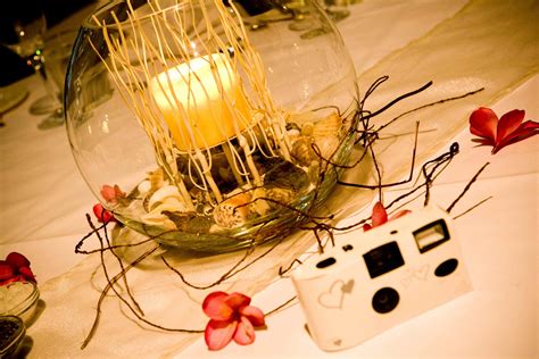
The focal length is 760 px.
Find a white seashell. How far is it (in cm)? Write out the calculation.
Location: (233, 210)
Edges: (217, 224), (250, 195)
Size in the image = √((250 − 217)² + (224 − 195)²) = 44 px
True size ≈ 3.4 cm
Depth = focal length × true size ÷ size in the image = 760 × 3.4 ÷ 44 = 58.7 cm
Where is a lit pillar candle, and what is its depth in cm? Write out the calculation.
Location: (200, 101)
Edges: (174, 67), (229, 138)
Size in the image = √((229 − 174)² + (138 − 67)²) = 90 px
True size ≈ 7.2 cm
Depth = focal length × true size ÷ size in the image = 760 × 7.2 ÷ 90 = 60.8 cm
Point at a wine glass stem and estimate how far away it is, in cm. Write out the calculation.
Location: (42, 74)
Edges: (33, 53), (60, 111)
Size in the image = √((60 − 33)² + (111 − 53)²) = 64 px
True size ≈ 9.5 cm
Depth = focal length × true size ÷ size in the image = 760 × 9.5 ÷ 64 = 112.8 cm
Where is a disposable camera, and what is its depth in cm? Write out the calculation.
Location: (381, 278)
Edges: (306, 315), (456, 242)
Size in the image = √((456 − 306)² + (315 − 242)²) = 167 px
True size ≈ 10.5 cm
Depth = focal length × true size ÷ size in the image = 760 × 10.5 ÷ 167 = 47.8 cm
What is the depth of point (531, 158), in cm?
59.5
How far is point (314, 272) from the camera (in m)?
0.472
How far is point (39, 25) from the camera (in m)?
1.051
